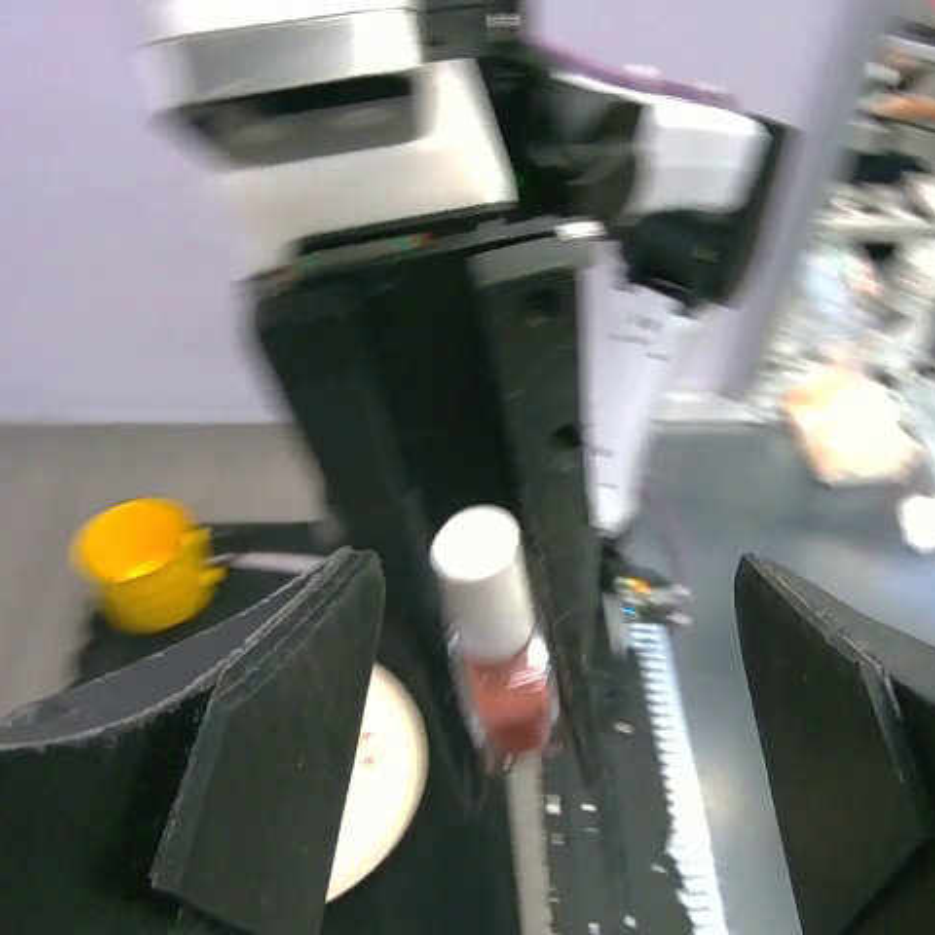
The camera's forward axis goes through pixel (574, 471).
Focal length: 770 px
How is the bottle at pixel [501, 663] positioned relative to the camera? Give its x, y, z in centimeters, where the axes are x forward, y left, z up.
(16.1, 1.5, -4.0)
